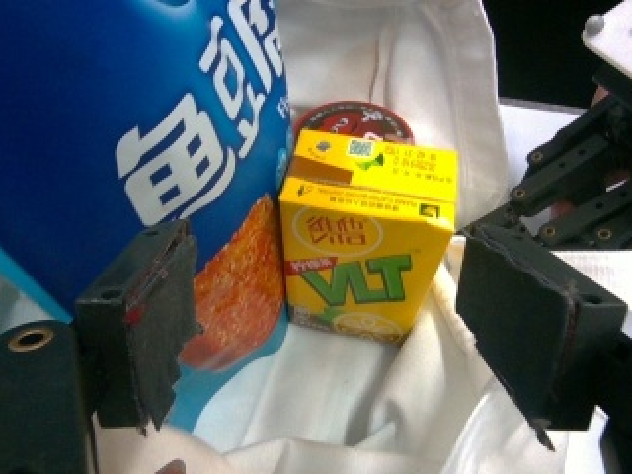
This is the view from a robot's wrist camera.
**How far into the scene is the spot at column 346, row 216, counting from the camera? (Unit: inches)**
6.1 inches

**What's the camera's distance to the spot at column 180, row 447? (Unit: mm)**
138 millimeters

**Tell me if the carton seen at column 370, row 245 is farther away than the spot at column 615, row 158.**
no

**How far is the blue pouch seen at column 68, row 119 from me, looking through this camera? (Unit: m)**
0.081 meters

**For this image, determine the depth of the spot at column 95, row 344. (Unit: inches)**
2.6 inches

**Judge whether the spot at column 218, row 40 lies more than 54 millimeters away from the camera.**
yes

